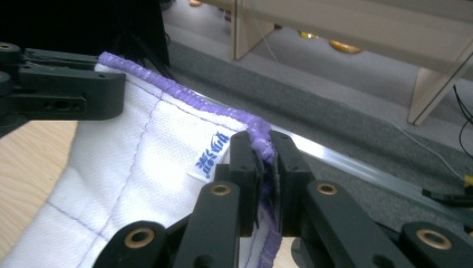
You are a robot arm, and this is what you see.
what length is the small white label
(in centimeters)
It measures roughly 2.3 cm.

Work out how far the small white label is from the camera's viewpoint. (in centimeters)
Depth: 9.9 cm.

